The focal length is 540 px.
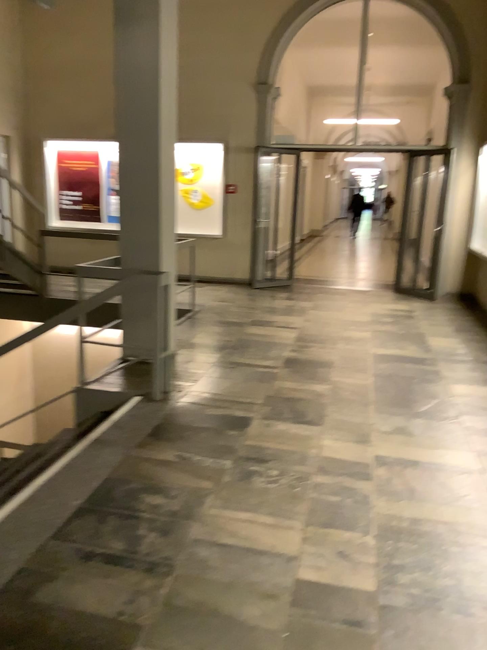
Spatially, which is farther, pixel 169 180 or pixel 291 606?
pixel 169 180

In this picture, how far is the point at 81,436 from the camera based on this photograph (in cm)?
357

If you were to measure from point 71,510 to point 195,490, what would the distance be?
23.2 inches

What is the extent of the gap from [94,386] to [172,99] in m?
2.36

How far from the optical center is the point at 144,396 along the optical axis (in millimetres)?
3785

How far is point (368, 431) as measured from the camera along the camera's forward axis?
3434 mm

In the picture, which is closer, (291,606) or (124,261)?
(291,606)

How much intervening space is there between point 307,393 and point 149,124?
8.04 ft

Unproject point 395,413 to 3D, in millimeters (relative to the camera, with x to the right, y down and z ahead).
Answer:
(1046, 628, 3729)

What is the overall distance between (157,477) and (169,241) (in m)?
2.34

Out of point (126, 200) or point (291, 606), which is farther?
point (126, 200)

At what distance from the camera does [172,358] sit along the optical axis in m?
4.70

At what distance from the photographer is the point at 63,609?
1.90 metres

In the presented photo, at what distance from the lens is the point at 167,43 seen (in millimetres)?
4141

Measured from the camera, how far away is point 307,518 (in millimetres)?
2488

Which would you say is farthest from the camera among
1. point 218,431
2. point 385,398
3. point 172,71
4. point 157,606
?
point 172,71

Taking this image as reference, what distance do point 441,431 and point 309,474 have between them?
110 cm

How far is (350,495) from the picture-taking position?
2.69 m

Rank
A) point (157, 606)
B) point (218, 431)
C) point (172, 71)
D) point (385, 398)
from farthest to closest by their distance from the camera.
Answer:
point (172, 71)
point (385, 398)
point (218, 431)
point (157, 606)

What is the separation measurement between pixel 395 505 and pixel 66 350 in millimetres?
2583

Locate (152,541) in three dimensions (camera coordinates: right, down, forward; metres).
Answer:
(-0.39, 0.92, 2.28)

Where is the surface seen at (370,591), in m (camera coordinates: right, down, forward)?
(0.48, 1.02, 2.04)

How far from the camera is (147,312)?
386 cm
